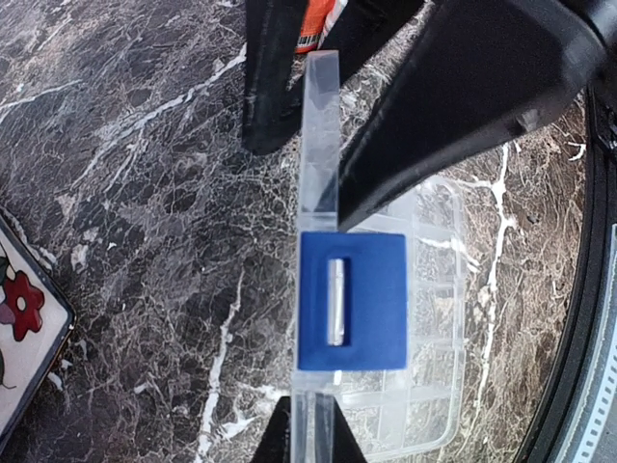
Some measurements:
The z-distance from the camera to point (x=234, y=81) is 8.1 in.
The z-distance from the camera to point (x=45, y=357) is 5.1 in.
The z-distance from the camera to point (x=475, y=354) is 7.4 in.
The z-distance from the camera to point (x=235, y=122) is 7.8 in.
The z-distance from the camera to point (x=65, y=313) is 5.4 in.
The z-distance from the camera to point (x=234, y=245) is 7.1 in.
